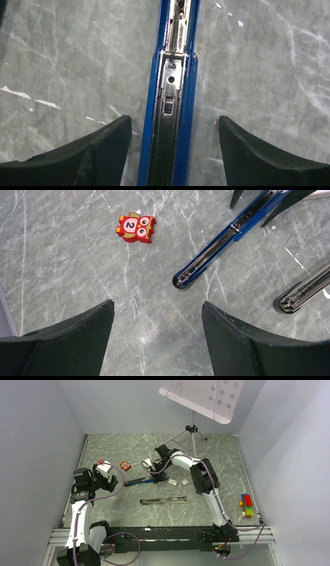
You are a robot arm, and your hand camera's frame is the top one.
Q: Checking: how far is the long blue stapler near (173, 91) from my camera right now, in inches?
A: 5.7 inches from the camera.
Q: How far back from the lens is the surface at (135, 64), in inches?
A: Roughly 6.2 inches.
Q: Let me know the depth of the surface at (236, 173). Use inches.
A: Estimated at 3.9 inches.
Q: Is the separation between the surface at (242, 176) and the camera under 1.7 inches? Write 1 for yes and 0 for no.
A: 0
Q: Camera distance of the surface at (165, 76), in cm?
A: 14.5 centimetres.
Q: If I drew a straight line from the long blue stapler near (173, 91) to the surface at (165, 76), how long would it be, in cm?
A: approx 1.2 centimetres
